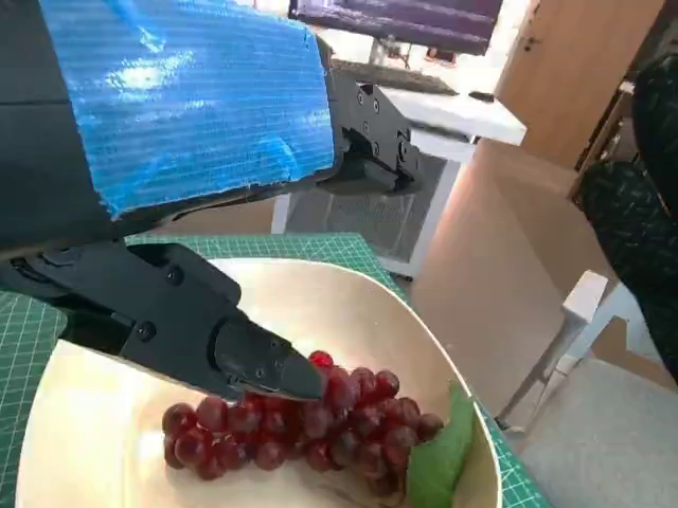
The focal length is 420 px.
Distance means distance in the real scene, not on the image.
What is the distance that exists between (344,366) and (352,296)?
5.6 centimetres

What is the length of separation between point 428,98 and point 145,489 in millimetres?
1270

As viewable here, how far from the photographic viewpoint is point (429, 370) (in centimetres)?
29.8

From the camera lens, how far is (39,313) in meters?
0.307

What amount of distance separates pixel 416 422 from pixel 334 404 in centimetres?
5.0

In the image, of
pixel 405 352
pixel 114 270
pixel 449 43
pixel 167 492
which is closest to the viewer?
pixel 114 270

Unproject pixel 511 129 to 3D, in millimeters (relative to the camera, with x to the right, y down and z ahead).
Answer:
(504, -370, 1200)

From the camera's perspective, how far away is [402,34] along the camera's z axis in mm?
1322

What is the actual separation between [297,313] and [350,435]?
0.122 m

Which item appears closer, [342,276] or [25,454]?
[25,454]

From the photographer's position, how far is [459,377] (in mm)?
279

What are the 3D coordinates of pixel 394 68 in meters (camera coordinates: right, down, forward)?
(0.202, -0.667, 1.463)

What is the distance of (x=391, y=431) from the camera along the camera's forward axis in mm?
235

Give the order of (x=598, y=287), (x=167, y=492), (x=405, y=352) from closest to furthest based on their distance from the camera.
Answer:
(x=167, y=492) → (x=405, y=352) → (x=598, y=287)

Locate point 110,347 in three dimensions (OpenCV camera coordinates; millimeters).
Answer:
(-48, 19, 88)

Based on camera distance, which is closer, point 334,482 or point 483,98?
point 334,482

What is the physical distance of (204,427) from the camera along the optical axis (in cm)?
23.5

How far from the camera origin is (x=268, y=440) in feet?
0.787

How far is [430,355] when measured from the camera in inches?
11.85

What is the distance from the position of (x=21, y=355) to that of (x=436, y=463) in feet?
0.898

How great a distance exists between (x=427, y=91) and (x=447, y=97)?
75mm

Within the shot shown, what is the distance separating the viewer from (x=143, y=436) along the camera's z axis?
0.804 ft
